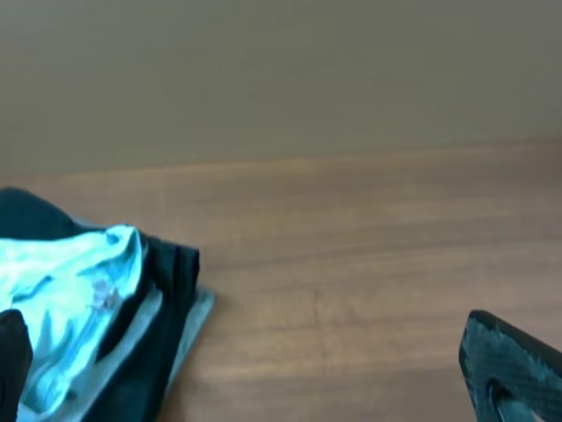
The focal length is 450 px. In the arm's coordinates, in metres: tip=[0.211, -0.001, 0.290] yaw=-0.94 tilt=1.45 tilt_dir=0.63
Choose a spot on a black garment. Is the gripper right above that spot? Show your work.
Black garment: at (18, 216)
Going straight down, the gripper lands: below the image
Error right in the image ~ -0.238 m
Error up in the image ~ 0.286 m
Image right, in the arm's axes = (cos(yaw), sin(yaw)) = (cos(-0.94), sin(-0.94)) = (0.590, -0.808)
Image up, in the arm's axes = (-sin(yaw), cos(yaw)) = (0.808, 0.590)
Move = error right * image right + error up * image up = -0.238 * (0.590, -0.808) + 0.286 * (0.808, 0.590) = (0.091, 0.361) m
Target = tip + move = (0.211, -0.001) + (0.091, 0.361) = (0.302, 0.360) m
Length of the move = sqrt(0.091**2 + 0.361**2) = 0.372 m
Lined up (within 0.02 m)? 0.372 >= 0.02, so no
